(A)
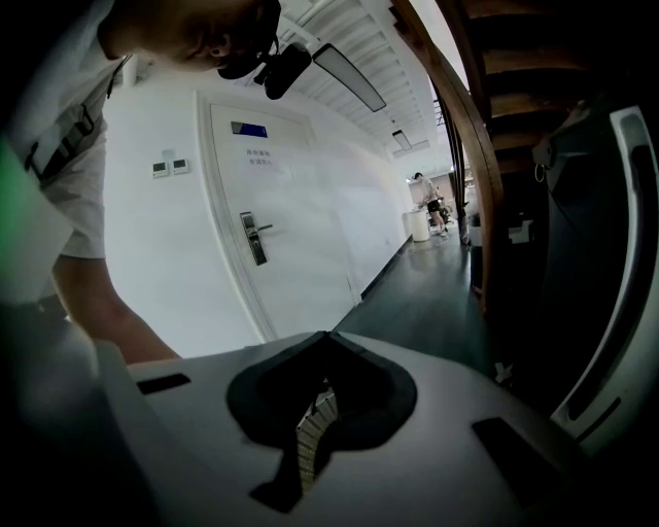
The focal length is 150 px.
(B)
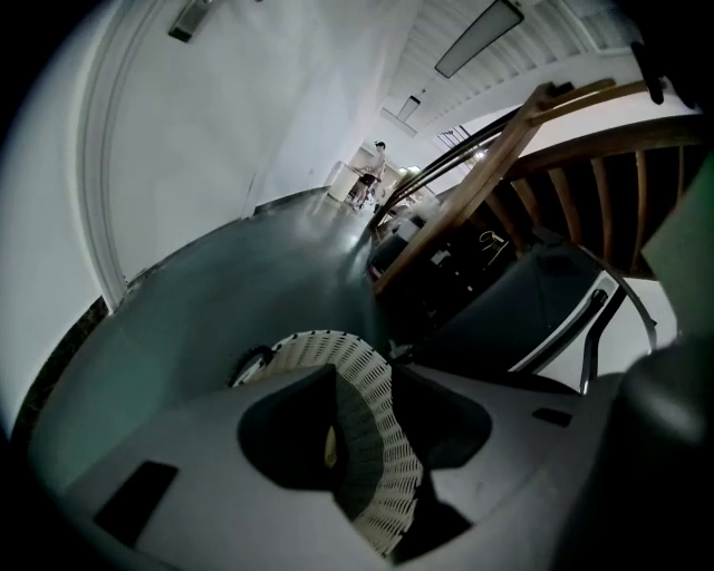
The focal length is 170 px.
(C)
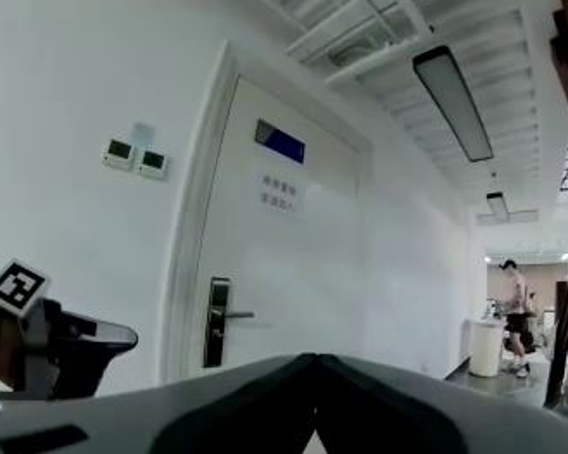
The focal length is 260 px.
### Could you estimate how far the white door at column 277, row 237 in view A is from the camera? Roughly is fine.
Approx. 41 inches

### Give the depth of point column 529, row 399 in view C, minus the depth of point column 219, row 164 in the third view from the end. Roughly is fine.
36 inches

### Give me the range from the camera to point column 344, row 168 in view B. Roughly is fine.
Approx. 122 inches

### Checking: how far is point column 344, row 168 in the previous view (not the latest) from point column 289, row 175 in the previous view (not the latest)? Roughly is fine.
Approx. 86 inches

